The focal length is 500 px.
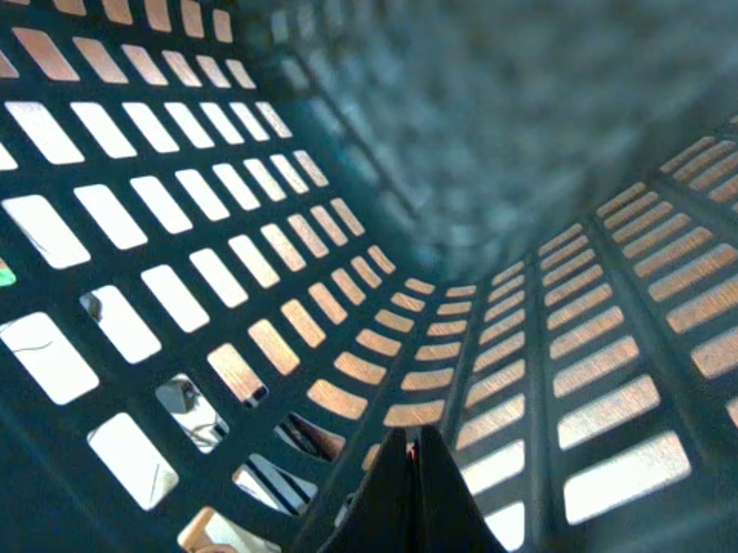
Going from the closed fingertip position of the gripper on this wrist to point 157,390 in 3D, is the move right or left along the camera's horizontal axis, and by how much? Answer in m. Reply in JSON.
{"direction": "left", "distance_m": 0.066}

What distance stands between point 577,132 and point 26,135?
0.243 meters

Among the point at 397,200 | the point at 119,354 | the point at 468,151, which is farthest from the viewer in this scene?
the point at 397,200

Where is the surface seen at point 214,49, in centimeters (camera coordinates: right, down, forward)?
(-8.3, -12.2, 27.7)

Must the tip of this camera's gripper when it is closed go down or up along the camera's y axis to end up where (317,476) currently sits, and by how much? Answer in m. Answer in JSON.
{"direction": "down", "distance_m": 0.028}

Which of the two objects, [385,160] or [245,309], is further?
[385,160]

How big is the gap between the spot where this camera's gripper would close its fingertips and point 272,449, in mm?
75

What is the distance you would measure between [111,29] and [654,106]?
0.258 m

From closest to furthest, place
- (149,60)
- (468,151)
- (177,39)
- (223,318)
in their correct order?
1. (223,318)
2. (149,60)
3. (177,39)
4. (468,151)

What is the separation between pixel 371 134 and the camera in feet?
1.001

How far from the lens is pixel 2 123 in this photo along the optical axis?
0.155 meters

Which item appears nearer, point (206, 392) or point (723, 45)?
point (206, 392)

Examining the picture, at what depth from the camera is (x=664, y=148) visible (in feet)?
0.807

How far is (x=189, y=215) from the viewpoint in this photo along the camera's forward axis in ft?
0.638

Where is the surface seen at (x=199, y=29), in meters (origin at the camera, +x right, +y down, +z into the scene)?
(-0.088, -0.129, 0.269)

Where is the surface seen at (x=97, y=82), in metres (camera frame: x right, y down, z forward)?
(-0.101, -0.073, 0.196)

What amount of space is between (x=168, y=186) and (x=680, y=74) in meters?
0.249

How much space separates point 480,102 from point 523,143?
0.034m

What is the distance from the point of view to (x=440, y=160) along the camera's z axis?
0.295 m

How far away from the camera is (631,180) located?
257 mm

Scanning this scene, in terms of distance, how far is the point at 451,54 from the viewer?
0.910 ft

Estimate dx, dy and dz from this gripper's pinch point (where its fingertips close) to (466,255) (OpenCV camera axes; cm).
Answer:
(5.2, -4.7, 20.7)

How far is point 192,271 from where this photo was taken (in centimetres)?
18.0

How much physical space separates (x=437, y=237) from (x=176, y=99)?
0.159 metres

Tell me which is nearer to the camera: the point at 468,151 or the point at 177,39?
the point at 177,39

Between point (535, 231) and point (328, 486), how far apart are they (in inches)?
7.49

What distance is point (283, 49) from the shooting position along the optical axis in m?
0.307
